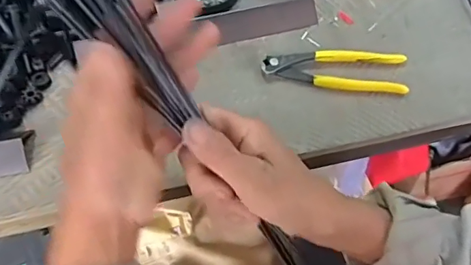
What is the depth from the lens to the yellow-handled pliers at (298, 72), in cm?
54.0
